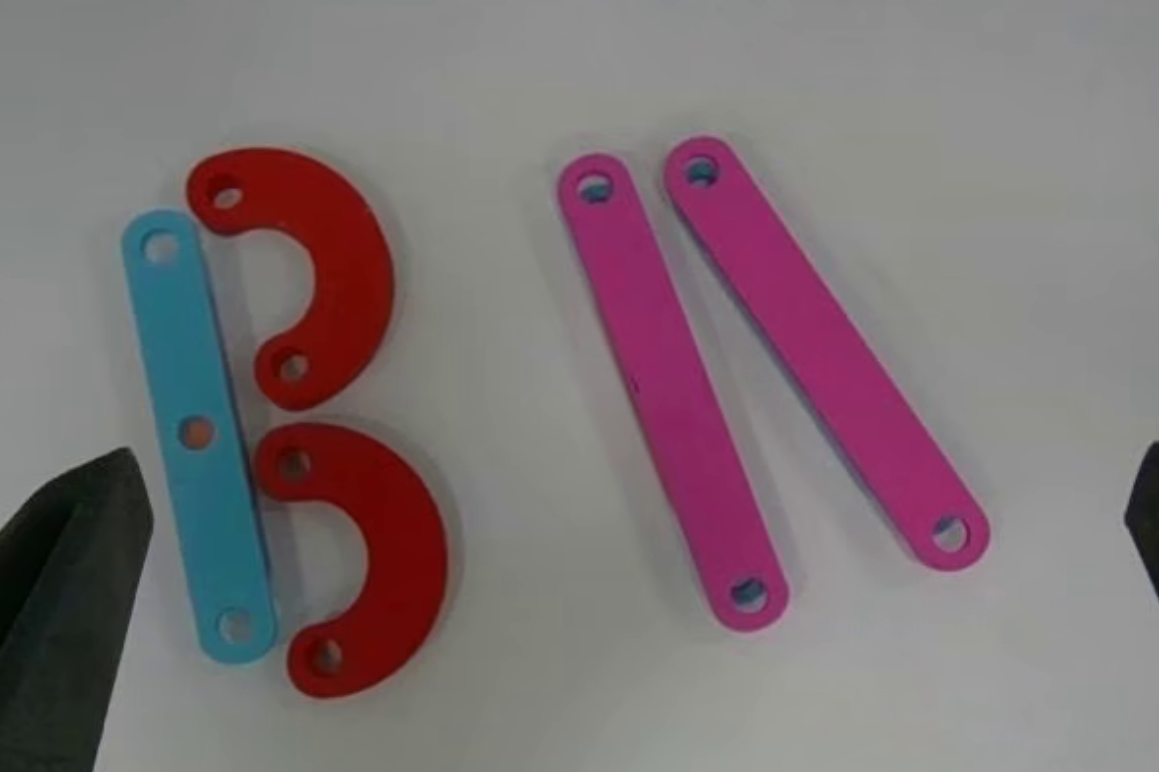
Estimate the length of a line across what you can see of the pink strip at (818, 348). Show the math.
Physical size ≈ 13.2 cm
Endpoints: (678, 145), (969, 565)
Size in the image = √((969 - 678)² + (565 - 145)²) = 511 px
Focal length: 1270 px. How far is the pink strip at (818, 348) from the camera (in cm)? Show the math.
Distance from the camera = focal length × physical size / size in the image = 1270 × 13.2 / 511 = 32.8 cm
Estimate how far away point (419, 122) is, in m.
0.35
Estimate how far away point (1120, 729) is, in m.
0.32
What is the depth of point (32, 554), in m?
0.10
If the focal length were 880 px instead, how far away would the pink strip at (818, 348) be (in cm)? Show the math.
Distance from the camera = focal length × physical size / size in the image = 880 × 13.2 / 511 = 22.7 cm
